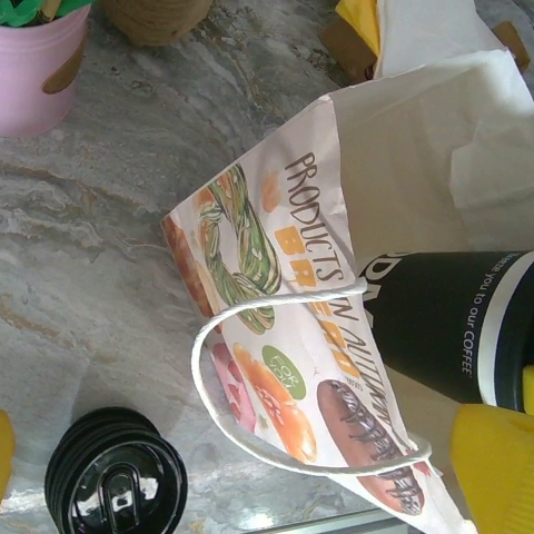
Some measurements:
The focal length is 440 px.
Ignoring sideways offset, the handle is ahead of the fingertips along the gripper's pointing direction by 7.2cm.
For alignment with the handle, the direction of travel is right.
